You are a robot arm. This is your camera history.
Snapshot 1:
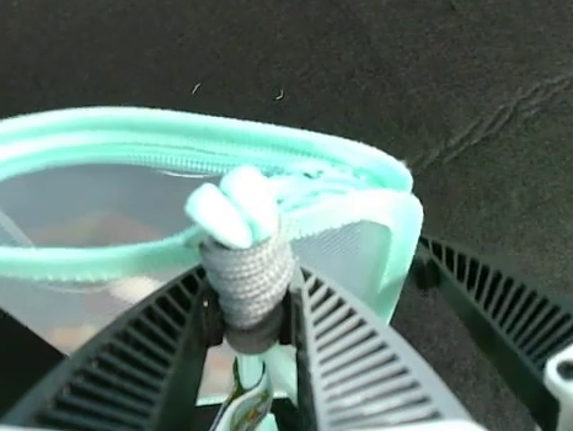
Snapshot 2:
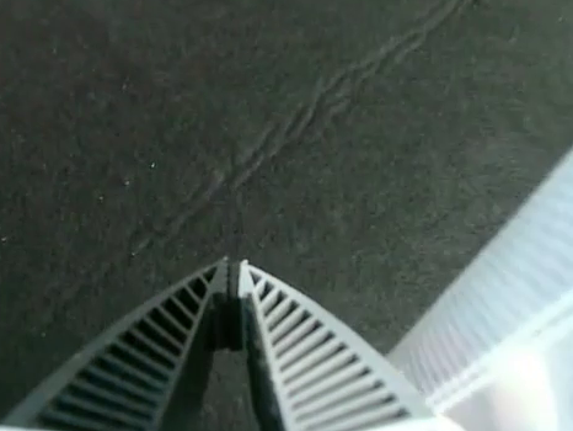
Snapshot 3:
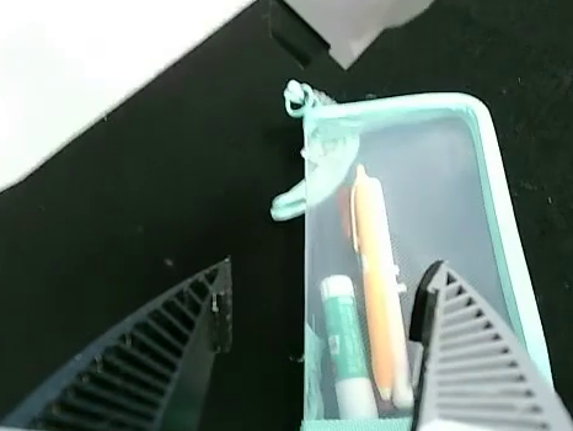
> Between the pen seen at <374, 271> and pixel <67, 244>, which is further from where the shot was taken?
pixel <67, 244>
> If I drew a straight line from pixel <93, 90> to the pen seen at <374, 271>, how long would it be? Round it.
12 inches
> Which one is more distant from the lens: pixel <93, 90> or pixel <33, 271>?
pixel <93, 90>
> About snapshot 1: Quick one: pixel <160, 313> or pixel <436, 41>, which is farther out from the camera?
pixel <436, 41>
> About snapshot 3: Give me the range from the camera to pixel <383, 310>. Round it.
12 inches
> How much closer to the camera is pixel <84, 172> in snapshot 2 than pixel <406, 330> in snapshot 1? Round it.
4 inches
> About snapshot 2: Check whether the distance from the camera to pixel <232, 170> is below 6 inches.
nope
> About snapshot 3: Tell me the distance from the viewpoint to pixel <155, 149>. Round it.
17 inches
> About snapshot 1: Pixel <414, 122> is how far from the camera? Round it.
14 inches
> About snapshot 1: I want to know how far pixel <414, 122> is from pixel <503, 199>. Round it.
3 inches
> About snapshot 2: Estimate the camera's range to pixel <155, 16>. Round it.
11 inches
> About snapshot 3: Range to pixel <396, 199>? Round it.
14 inches
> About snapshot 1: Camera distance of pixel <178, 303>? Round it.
5 inches
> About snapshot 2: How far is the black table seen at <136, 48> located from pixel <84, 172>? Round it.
3 inches
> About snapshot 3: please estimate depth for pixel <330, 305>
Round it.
13 inches
